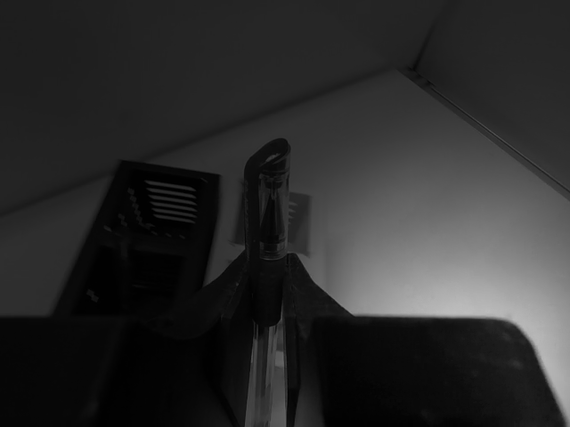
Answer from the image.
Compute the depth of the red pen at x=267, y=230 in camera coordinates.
approximately 0.100 meters
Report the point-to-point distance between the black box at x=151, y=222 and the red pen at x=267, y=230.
approximately 0.372 meters
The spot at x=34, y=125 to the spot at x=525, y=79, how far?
approximately 0.854 meters
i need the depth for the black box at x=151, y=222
approximately 0.436 meters
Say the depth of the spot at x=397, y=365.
approximately 0.031 meters
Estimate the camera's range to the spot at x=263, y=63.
approximately 0.532 meters
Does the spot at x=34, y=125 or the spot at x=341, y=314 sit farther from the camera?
the spot at x=34, y=125
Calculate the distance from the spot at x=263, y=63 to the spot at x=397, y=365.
approximately 0.563 meters
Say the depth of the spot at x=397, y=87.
approximately 0.751 meters
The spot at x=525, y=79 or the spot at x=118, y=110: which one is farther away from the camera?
the spot at x=525, y=79
